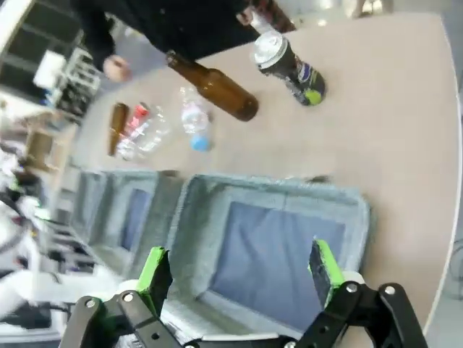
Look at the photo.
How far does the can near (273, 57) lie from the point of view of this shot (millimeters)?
307 mm
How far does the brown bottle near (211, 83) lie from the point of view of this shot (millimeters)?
397 mm
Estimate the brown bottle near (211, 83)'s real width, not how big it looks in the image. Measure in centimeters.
4.9 cm
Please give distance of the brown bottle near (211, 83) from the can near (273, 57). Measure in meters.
0.124 m
